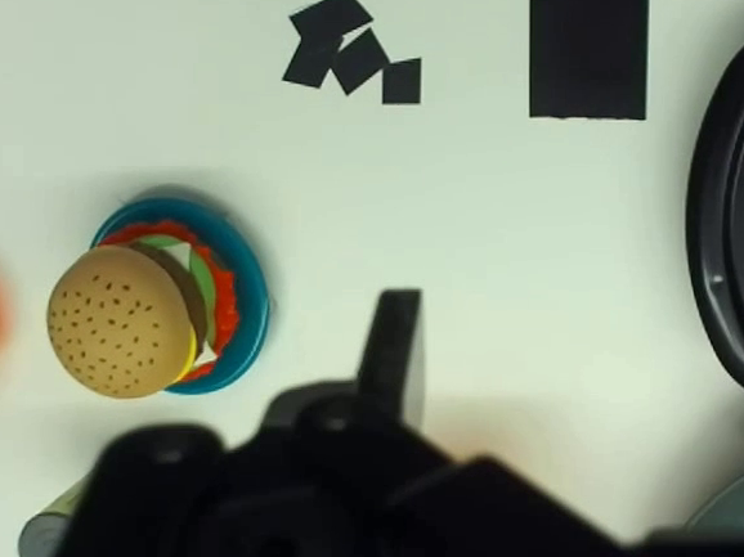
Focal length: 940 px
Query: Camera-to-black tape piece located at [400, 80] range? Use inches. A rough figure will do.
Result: 16 inches
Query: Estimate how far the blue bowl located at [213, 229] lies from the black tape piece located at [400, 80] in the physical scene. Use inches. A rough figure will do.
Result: 5 inches
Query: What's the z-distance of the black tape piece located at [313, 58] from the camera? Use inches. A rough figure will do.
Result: 17 inches
